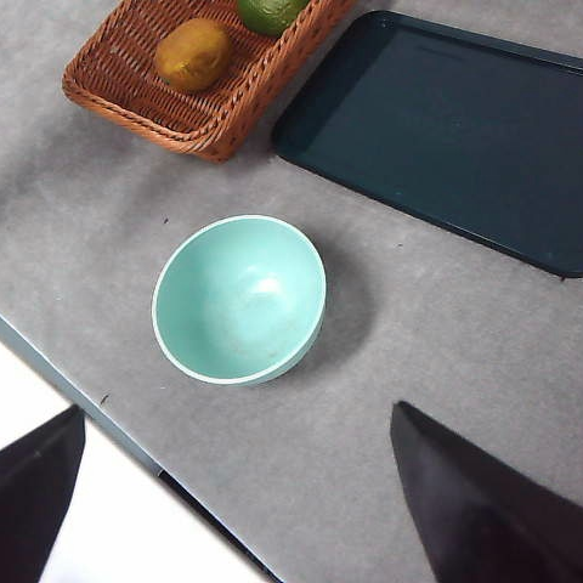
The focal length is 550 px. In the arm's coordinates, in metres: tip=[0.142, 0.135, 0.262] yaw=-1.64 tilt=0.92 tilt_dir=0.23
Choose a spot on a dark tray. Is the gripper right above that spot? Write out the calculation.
Dark tray: at (480, 134)
Spot straight below the gripper: (383, 527)
Offset right in the picture ≈ 0.102 m
Offset up in the picture ≈ 0.264 m
Picture right, in the arm's axes = (cos(yaw), sin(yaw)) = (cos(-1.64), sin(-1.64)) = (-0.069, -0.998)
Picture up, in the arm's axes = (-sin(yaw), cos(yaw)) = (0.998, -0.069)
Move = offset right × picture right + offset up × picture up = 0.102 × (-0.069, -0.998) + 0.264 × (0.998, -0.069) = (0.256, -0.120) m
Target = tip + move = (0.142, 0.135) + (0.256, -0.120) = (0.398, 0.015) m
Distance to move = √(0.256² + (-0.120)²) = 0.283 m
Lined up (within 0.02 m)? 0.283 ≥ 0.02, so no
